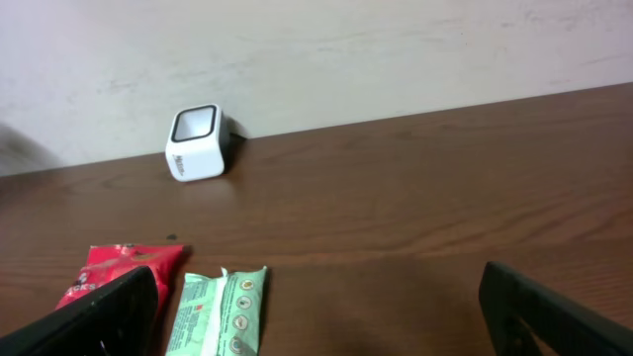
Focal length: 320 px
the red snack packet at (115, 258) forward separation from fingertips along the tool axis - 8.1 in.
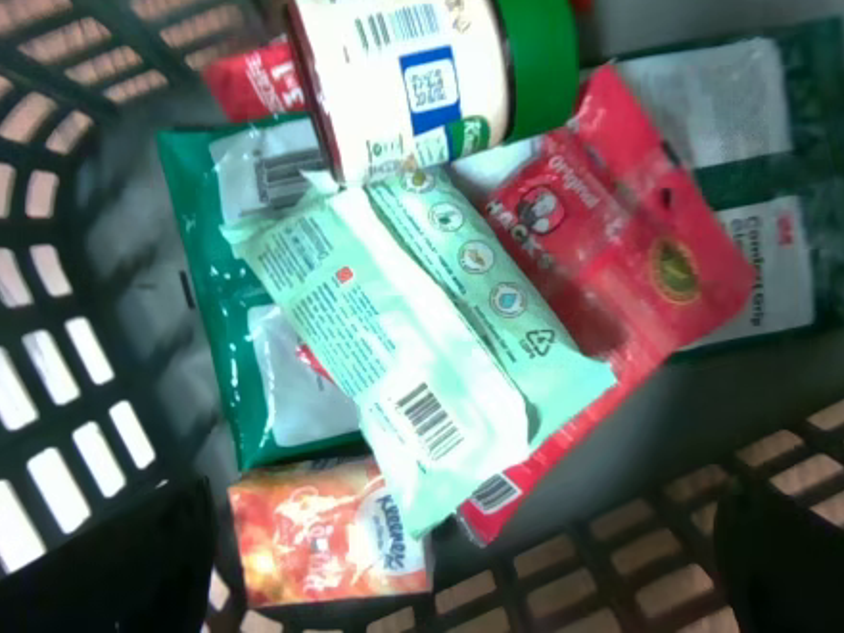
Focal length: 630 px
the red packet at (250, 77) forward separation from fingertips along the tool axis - 6.8 in.
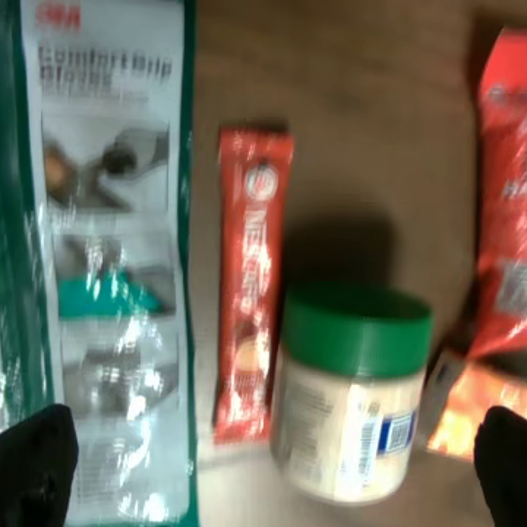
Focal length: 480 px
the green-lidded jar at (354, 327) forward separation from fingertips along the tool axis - 3.3 in.
